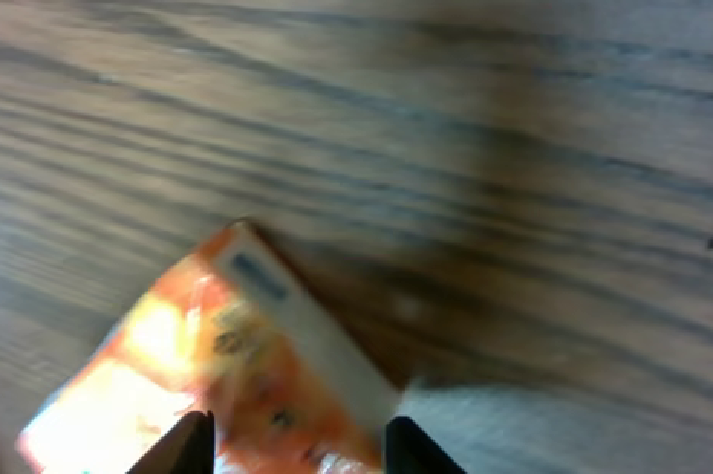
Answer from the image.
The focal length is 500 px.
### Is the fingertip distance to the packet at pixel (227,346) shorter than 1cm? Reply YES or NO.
NO

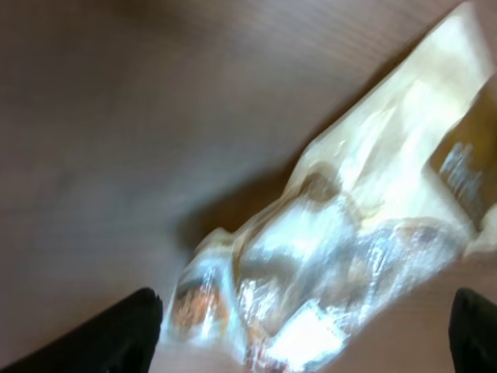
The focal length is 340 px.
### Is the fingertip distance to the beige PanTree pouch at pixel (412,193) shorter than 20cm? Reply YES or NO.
YES

